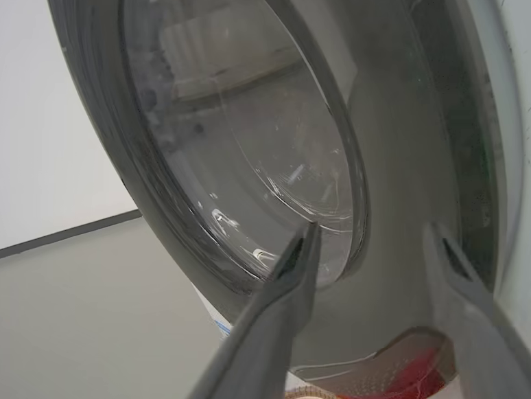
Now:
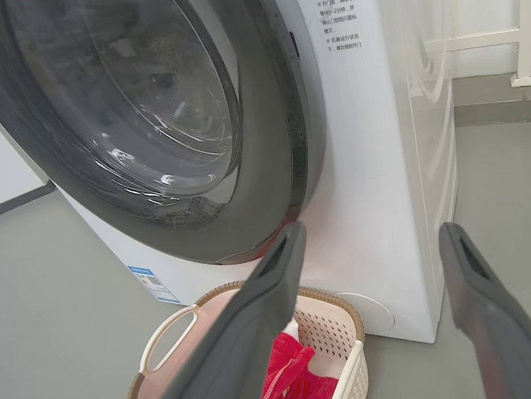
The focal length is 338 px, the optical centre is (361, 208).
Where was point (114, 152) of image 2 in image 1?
[216, 214]
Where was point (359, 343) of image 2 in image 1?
out of view
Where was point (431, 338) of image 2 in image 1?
out of view
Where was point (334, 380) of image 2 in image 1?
out of view
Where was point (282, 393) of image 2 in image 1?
out of view
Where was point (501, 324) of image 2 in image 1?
on the gripper
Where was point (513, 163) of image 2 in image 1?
out of view
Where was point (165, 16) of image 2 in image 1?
[293, 76]
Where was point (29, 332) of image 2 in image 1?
[121, 358]
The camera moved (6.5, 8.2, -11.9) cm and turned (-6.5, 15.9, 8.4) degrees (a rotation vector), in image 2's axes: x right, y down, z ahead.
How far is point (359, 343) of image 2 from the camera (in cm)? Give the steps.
In image 1: out of view, so can't triangulate
Estimated depth ~ 41.9 cm
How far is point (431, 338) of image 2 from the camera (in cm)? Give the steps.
In image 1: out of view, so can't triangulate
Estimated depth ~ 52.2 cm
